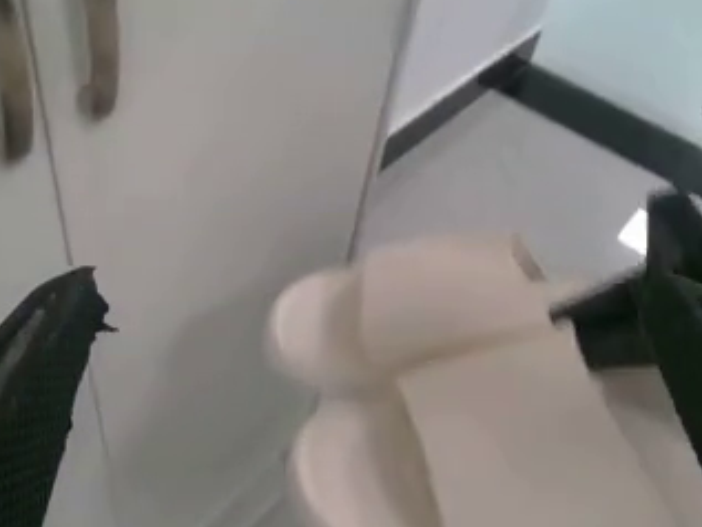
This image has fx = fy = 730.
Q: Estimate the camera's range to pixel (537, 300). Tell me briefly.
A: About 34.5 cm.
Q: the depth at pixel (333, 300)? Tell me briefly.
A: It's about 36.2 cm away.
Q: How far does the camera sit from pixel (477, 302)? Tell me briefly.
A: It's about 34.3 cm away.
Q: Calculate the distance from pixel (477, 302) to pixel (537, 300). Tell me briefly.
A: I get 2.9 cm.
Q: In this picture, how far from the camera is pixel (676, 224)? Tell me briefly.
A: About 31.6 cm.
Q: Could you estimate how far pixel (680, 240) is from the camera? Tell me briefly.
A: Roughly 31.2 cm.
